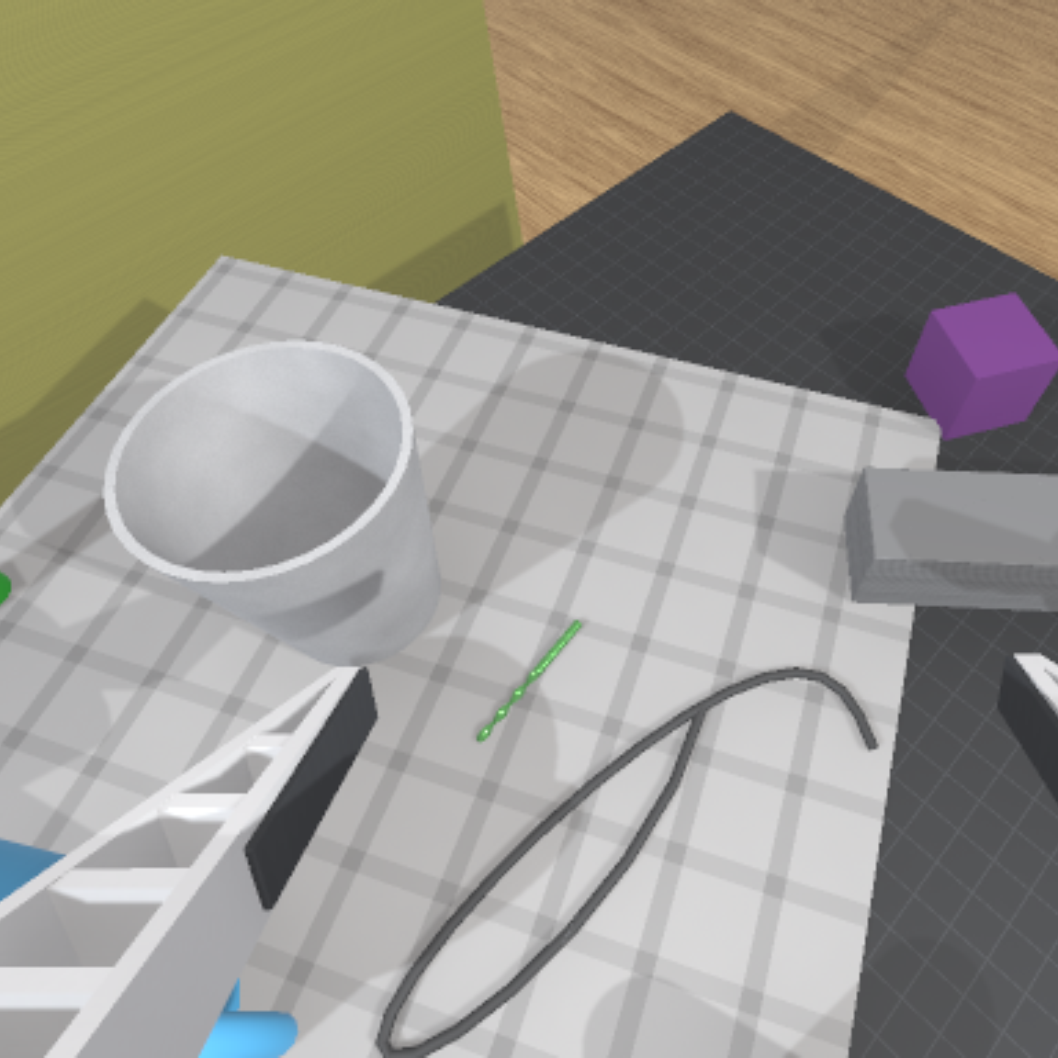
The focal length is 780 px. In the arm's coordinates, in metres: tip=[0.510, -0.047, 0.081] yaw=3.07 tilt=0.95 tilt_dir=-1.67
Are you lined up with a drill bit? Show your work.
Drill bit: at (533, 676)
Where the gripper would land if lowered vertically: (662, 869)
Error right in the image ≈ -0.048 m
Error up in the image ≈ 0.066 m
Image right, in the arm's axes = (cos(yaw), sin(yaw)) = (cos(3.07), sin(3.07)) = (-0.997, 0.072)
Image up, in the arm's axes = (-sin(yaw), cos(yaw)) = (-0.072, -0.997)
Move = error right × image right + error up × image up = -0.048 × (-0.997, 0.072) + 0.066 × (-0.072, -0.997) = (0.043, -0.069) m
New position = tip + move = (0.510, -0.047) + (0.043, -0.069) = (0.553, -0.116) m
Length of the move = √(0.043² + (-0.069)²) = 0.081 m
Lined up (within 0.02 m)? 0.081 ≥ 0.02, so no
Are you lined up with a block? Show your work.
Block: at (990, 541)
Where the gripper would land if lowered vertically: (662, 869)
Error right in the image ≈ 0.117 m
Error up in the image ≈ 0.104 m
Image right, in the arm's axes = (cos(yaw), sin(yaw)) = (cos(3.07), sin(3.07)) = (-0.997, 0.072)
Image up, in the arm's axes = (-sin(yaw), cos(yaw)) = (-0.072, -0.997)
Move = error right × image right + error up × image up = 0.117 × (-0.997, 0.072) + 0.104 × (-0.072, -0.997) = (-0.124, -0.095) m
New position = tip + move = (0.510, -0.047) + (-0.124, -0.095) = (0.386, -0.142) m
Length of the move = √((-0.124)² + (-0.095)²) = 0.156 m
Lined up (within 0.02 m)? 0.156 ≥ 0.02, so no
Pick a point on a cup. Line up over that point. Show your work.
Cup: at (282, 491)
Where the gripper would land if lowered vertically: (662, 869)
Error right in the image ≈ -0.140 m
Error up in the image ≈ 0.123 m
Image right, in the arm's axes = (cos(yaw), sin(yaw)) = (cos(3.07), sin(3.07)) = (-0.997, 0.072)
Image up, in the arm's axes = (-sin(yaw), cos(yaw)) = (-0.072, -0.997)
Move = error right × image right + error up × image up = -0.140 × (-0.997, 0.072) + 0.123 × (-0.072, -0.997) = (0.131, -0.133) m
New position = tip + move = (0.510, -0.047) + (0.131, -0.133) = (0.641, -0.180) m
Length of the move = √(0.131² + (-0.133)²) = 0.187 m
Lined up before moving (within 0.02 m)? 0.187 ≥ 0.02, so no
